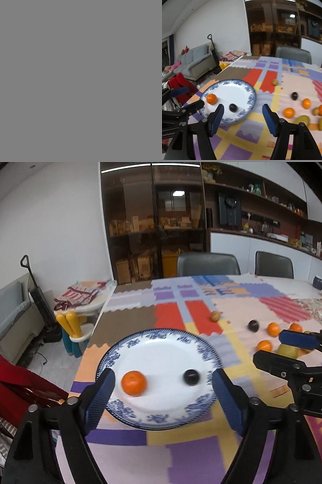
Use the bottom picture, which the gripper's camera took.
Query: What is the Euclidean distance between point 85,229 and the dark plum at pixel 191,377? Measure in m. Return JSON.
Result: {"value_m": 1.67}
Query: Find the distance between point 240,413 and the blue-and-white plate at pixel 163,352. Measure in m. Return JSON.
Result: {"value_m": 0.23}
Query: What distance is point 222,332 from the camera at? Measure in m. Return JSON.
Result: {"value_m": 0.33}
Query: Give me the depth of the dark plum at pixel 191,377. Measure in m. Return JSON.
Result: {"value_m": 0.22}
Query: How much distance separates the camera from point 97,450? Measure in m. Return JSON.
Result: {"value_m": 0.14}
